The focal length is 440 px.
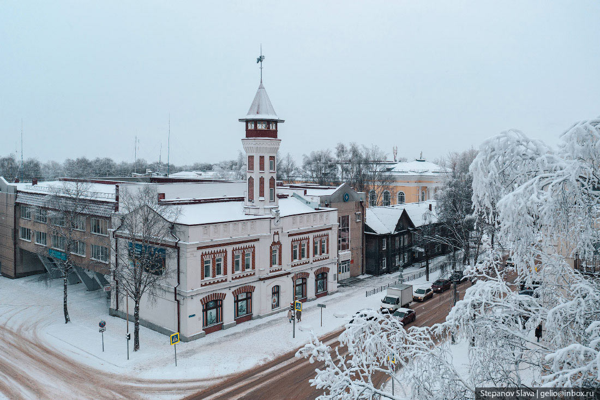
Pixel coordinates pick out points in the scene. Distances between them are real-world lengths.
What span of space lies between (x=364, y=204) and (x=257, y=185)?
1496 centimetres

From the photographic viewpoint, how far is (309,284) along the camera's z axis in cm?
3584

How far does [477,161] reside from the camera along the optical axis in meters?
7.67

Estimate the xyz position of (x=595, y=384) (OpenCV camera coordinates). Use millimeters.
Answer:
(4508, 2809, 6703)

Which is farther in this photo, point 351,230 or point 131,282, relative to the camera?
point 351,230

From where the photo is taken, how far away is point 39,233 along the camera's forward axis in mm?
41844

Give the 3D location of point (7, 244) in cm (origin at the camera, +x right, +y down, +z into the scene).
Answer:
(-2989, 451, 4494)

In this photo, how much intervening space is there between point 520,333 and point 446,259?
144 ft

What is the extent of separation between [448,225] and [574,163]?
31.7 metres

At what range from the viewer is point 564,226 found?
23.6ft

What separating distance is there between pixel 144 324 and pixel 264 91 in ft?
62.5

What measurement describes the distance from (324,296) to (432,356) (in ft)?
98.1

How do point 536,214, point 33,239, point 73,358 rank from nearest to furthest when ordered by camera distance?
point 536,214 < point 73,358 < point 33,239

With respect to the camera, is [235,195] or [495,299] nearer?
[495,299]

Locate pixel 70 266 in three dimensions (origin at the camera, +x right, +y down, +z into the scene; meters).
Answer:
(-16.45, 4.77, 31.55)

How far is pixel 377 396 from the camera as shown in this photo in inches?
355

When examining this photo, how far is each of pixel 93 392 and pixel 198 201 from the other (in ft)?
49.5

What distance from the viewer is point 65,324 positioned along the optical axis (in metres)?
30.3

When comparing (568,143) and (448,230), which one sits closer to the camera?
(568,143)

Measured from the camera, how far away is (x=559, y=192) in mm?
6824

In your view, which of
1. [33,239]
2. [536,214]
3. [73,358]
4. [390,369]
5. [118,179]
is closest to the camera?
[536,214]

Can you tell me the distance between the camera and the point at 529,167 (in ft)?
24.2

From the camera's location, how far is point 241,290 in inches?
1201
